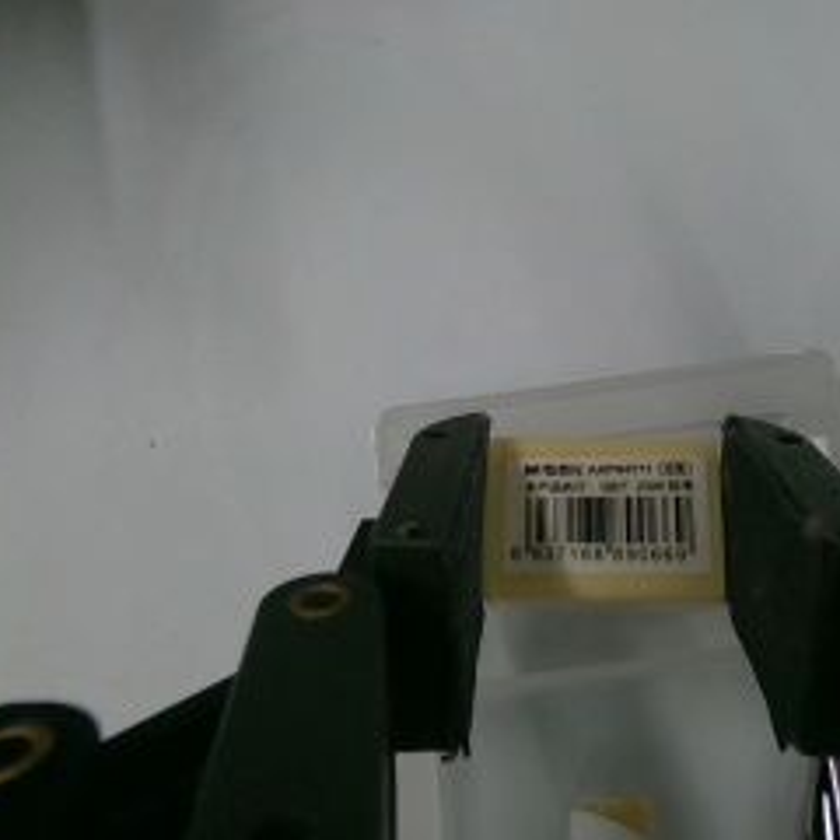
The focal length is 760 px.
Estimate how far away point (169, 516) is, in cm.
13.7
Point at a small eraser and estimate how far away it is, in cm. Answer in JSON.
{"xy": [603, 519], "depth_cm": 8.8}
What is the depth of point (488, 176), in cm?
16.3
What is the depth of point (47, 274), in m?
0.16
